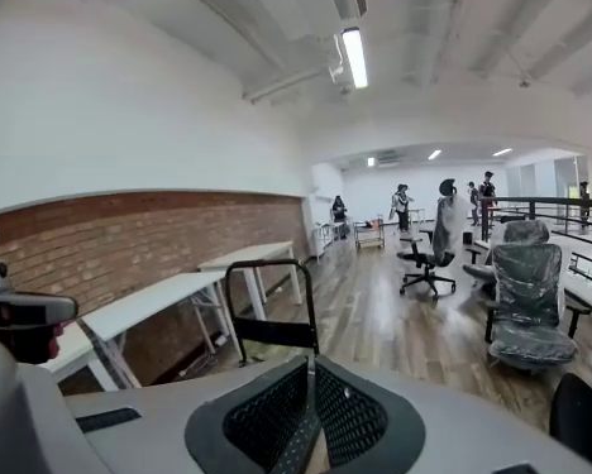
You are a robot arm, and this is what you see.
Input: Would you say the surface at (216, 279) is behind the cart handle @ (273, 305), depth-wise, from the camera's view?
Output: no
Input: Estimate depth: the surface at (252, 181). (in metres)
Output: about 2.345 m
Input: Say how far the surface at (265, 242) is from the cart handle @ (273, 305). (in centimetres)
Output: about 91.0 cm
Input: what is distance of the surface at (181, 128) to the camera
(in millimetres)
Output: about 1460 mm
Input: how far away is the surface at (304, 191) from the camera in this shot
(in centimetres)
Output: about 395.4 cm
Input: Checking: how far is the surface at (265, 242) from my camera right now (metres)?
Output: about 2.713 m
